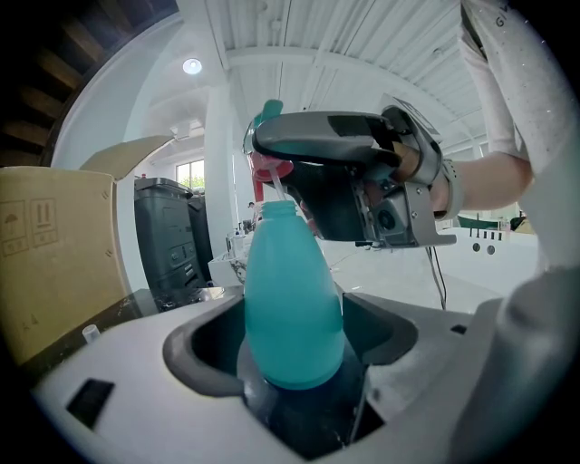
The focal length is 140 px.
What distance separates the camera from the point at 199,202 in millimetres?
1218

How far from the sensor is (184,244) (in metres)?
0.827

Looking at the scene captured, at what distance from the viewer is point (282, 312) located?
8.9cm

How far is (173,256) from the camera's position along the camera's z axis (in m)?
0.682

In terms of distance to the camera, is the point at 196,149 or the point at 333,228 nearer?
the point at 333,228

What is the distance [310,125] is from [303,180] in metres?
0.057

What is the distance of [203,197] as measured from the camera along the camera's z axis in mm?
1255

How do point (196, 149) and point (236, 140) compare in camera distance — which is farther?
point (196, 149)

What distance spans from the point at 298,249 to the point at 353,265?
2694mm

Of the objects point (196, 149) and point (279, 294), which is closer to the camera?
point (279, 294)

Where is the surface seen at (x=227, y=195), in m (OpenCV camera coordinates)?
(-0.568, -0.296, 1.115)

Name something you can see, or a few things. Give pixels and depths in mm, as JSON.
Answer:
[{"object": "bottle", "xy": [294, 300], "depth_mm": 90}]

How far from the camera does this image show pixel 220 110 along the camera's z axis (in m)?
1.043

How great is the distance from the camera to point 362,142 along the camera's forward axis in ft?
0.234

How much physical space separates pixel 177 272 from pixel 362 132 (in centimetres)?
103.5

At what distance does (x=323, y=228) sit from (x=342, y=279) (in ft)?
7.080

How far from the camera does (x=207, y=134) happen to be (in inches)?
41.06

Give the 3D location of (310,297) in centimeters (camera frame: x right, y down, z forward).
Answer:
(1.3, 4.9, 9.1)
